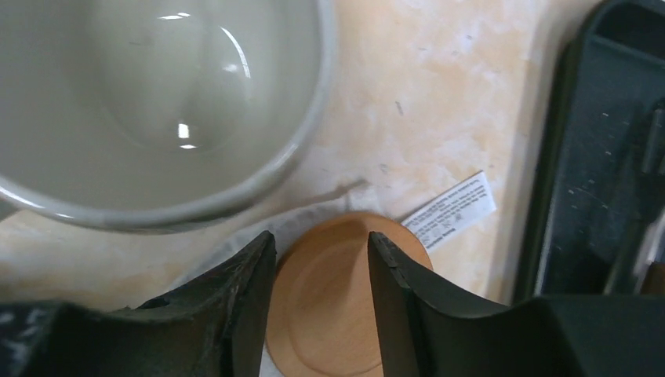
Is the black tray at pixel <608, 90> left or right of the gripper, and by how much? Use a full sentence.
To be in line with the black tray at pixel <608, 90>, the fingertips should slide 181 mm to the right.

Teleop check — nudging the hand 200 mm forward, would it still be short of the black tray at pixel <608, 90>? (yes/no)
no

